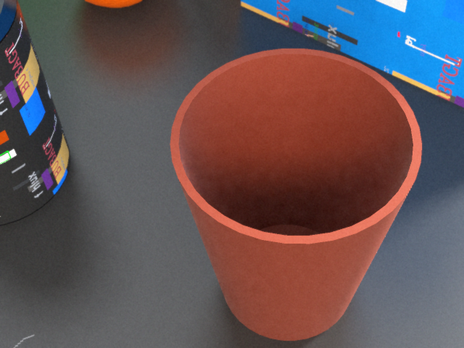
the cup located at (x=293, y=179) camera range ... 32.6 cm
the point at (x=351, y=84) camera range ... 27.6 cm
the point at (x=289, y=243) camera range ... 22.6 cm
